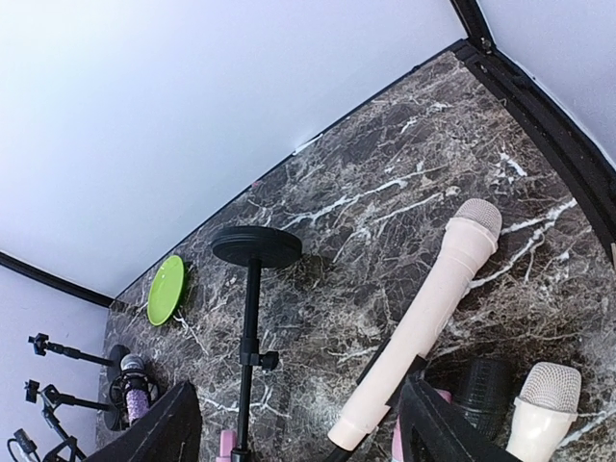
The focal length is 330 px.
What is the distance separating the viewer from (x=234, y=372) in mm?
422

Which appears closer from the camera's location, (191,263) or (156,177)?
(156,177)

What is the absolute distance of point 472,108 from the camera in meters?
0.335

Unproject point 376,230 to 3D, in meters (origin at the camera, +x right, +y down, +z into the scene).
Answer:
(0.087, -0.002, 0.364)

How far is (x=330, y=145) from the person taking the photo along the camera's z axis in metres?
0.484

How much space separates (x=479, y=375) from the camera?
0.197m

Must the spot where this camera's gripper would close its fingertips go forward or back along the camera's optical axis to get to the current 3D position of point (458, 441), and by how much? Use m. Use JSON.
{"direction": "back", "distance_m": 0.036}

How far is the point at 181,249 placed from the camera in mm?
685

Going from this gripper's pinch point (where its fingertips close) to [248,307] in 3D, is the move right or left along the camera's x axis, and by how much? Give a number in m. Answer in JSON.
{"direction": "left", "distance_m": 0.059}

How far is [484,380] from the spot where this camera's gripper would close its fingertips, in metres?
0.173

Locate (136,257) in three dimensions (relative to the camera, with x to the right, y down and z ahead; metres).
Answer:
(-0.427, 0.067, 0.790)

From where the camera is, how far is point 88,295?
0.905m

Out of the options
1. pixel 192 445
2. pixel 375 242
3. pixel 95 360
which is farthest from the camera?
pixel 95 360

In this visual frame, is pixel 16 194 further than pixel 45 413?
Yes

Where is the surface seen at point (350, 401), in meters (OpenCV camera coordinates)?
(0.040, 0.132, 0.231)

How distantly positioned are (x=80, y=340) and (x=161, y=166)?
26.61 inches

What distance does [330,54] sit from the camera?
43.5 cm

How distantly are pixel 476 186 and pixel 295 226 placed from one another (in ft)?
0.816

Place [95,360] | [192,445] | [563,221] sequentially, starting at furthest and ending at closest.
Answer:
[95,360]
[563,221]
[192,445]

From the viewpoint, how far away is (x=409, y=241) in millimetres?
330

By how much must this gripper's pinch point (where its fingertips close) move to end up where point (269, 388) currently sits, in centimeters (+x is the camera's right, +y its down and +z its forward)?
(-3.6, 13.8, 27.6)

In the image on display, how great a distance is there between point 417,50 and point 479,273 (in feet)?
1.170

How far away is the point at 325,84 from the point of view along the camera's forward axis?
1.561ft

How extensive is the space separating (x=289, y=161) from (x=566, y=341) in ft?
1.533

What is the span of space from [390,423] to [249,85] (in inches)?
18.69

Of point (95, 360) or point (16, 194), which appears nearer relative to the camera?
point (16, 194)

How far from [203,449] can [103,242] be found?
56.6cm
